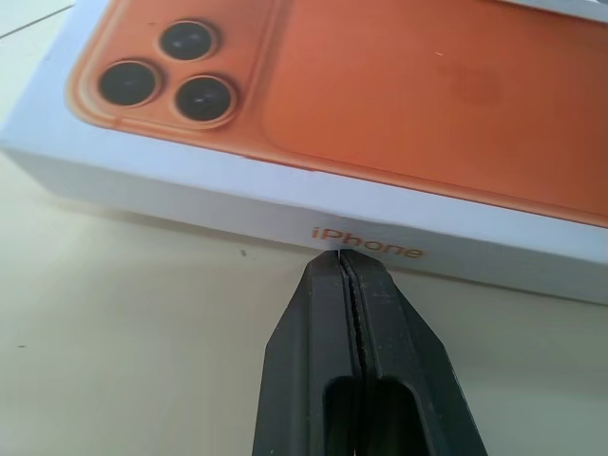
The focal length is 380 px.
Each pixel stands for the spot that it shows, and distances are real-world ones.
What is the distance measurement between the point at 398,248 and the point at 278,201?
1.21 inches

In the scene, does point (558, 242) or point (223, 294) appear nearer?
point (558, 242)

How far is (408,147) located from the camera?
0.273 ft

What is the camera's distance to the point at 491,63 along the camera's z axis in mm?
96

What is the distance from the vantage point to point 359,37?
9.4 centimetres

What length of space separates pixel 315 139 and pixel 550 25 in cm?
8.0

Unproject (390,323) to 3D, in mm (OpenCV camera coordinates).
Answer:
(15, 16, 64)

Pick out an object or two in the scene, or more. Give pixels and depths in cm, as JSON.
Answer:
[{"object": "printed lettering", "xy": [366, 243], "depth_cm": 8.7}]

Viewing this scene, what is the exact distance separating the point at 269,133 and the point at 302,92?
0.014 metres

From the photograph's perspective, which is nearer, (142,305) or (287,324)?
(287,324)

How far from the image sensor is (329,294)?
0.225 ft

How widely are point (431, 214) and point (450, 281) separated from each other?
33 mm

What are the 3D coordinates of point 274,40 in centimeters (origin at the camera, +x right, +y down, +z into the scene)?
(-0.7, -4.7, 9.2)

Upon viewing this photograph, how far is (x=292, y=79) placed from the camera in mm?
87

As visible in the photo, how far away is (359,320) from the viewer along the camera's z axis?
2.55 inches

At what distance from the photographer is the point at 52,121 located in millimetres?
77

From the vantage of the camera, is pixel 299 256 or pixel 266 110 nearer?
pixel 266 110

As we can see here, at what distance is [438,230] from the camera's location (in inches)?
3.03
